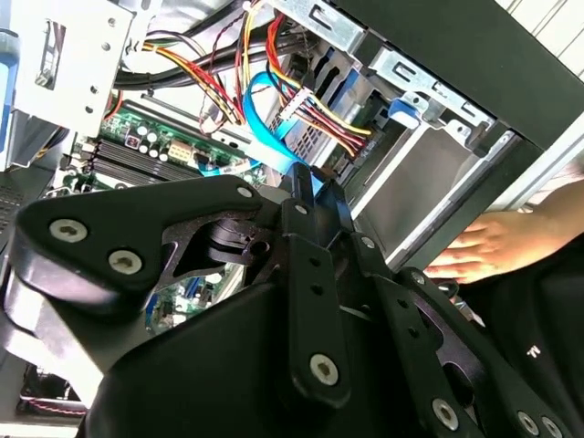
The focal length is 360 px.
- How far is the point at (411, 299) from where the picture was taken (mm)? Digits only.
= 98
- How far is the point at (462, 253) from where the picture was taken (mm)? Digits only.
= 460
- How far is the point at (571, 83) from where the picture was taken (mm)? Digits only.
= 181
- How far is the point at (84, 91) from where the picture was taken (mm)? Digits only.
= 156
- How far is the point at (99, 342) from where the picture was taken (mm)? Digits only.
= 65
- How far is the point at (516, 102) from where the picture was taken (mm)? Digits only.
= 183
